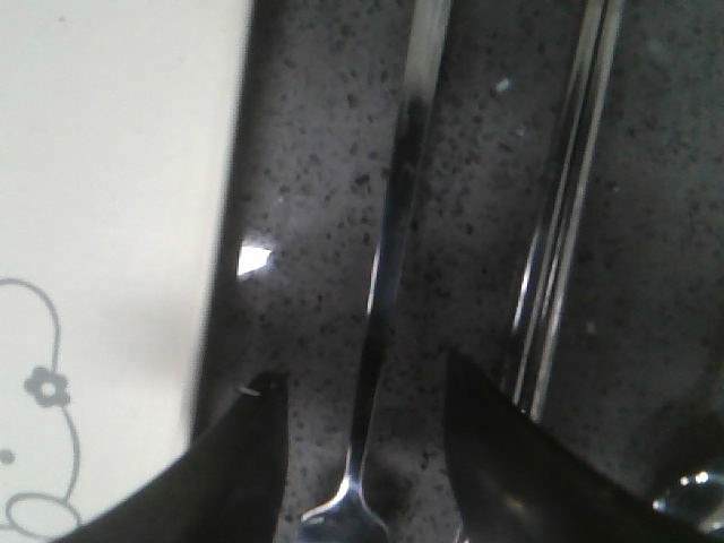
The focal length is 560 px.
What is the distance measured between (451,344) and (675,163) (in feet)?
0.23

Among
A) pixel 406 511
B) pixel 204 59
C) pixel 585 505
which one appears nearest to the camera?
pixel 585 505

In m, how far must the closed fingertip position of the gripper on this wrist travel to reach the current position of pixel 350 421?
0.04

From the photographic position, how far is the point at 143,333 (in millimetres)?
144

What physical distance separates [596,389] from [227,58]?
126 millimetres

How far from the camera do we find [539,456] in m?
0.08

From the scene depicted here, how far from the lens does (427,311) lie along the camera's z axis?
145 millimetres

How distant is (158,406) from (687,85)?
155 millimetres

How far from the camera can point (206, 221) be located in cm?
13.8

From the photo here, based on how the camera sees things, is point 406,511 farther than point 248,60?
Yes

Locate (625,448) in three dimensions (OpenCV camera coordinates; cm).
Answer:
(7.2, 5.2, 15.2)

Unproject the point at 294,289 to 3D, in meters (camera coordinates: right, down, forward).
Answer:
(-0.017, 0.008, 0.144)

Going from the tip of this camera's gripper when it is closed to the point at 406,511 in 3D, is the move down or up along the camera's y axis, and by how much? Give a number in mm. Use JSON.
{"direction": "down", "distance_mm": 38}

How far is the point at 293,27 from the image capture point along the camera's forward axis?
5.24 inches

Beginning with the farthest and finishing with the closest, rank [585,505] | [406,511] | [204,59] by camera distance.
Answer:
1. [406,511]
2. [204,59]
3. [585,505]

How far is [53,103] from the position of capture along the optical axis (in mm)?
134

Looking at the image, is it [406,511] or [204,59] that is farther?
[406,511]

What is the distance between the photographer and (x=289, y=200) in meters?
0.14

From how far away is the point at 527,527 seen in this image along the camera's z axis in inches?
2.66

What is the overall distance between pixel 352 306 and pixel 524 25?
0.263 feet

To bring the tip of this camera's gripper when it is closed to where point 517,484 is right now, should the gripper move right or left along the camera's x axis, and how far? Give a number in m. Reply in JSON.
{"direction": "right", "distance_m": 0.018}

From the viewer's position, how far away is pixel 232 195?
140 mm

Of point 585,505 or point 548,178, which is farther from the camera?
point 548,178

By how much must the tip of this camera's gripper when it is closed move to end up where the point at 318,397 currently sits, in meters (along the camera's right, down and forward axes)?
(-0.014, 0.005, 0.033)

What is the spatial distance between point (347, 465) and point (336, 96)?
9.7 centimetres

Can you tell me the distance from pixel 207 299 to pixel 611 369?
0.352ft

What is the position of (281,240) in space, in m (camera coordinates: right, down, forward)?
(-0.020, -0.005, 0.142)
